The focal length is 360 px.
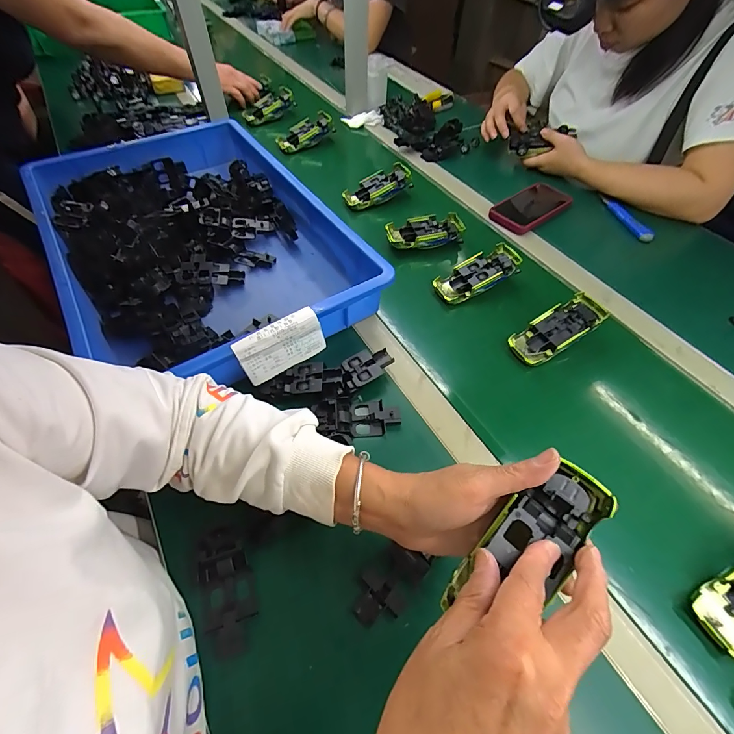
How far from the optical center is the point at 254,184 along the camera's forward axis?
2.041ft

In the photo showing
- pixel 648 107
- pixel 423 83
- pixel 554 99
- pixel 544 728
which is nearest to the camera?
pixel 544 728

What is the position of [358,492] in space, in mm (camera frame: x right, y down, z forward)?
(-6, 96, 278)

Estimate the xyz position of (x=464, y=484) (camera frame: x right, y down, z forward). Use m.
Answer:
(0.066, 0.080, 0.247)

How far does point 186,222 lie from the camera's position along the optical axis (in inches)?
22.29

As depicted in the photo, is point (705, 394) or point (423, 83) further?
point (423, 83)

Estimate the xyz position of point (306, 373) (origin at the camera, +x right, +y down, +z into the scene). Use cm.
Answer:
(-7.3, 0.7, 43.7)

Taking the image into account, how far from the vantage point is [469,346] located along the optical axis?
0.53m

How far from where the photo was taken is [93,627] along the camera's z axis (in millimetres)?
194

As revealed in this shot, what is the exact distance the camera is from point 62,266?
46.4 cm

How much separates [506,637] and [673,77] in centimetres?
96.7

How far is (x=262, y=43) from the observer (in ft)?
4.44

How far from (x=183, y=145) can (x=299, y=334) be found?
55.3cm

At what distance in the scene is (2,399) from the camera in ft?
0.62

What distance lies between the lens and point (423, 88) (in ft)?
3.71

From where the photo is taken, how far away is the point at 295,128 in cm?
83.4

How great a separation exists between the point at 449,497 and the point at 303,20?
5.636 feet

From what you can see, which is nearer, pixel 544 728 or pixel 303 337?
pixel 544 728

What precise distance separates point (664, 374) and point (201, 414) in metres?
0.57

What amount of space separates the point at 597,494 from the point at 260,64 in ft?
6.49

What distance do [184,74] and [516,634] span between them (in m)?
1.18

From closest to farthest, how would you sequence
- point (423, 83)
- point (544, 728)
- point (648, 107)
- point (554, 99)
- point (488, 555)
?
point (544, 728) → point (488, 555) → point (648, 107) → point (554, 99) → point (423, 83)

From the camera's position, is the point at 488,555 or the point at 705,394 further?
the point at 705,394
